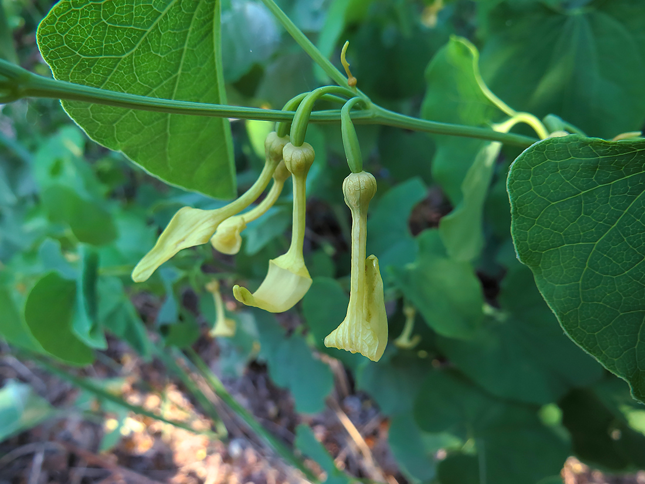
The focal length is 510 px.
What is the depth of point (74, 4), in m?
0.092
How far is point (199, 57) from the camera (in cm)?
10.9
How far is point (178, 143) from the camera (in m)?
0.114
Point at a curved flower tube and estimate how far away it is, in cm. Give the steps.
Location: (362, 280)
Opposite edges: (360, 172), (363, 355)
Apparent span = √((363 − 360)² + (355 − 172)²) = 183 px
Physical span ≈ 2.8 cm
Depth = focal length × physical span / apparent span = 510 × 2.8 / 183 = 7.8 cm
